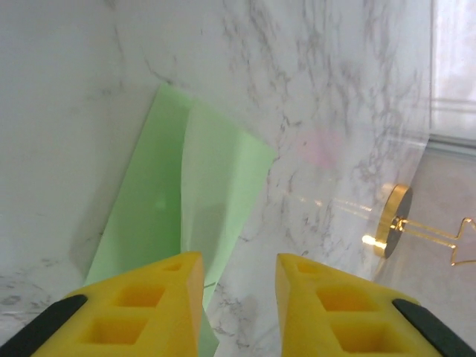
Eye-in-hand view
Q: Please estimate how far the green sheet near 149,230 lies ahead of the gripper tips along its pointing axis. Answer in inches.
A: The green sheet near 149,230 is 1.8 inches ahead.
Q: In which lateral direction, left or right, does the green sheet near 149,230 sit relative to the gripper?
A: Left, no doubt.
